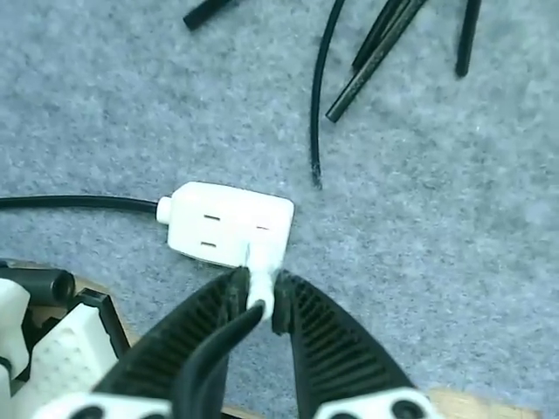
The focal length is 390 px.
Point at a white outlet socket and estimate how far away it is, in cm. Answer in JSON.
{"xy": [231, 225], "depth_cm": 16.1}
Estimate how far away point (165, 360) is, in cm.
8.6
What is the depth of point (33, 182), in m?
0.182
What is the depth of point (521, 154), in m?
0.157
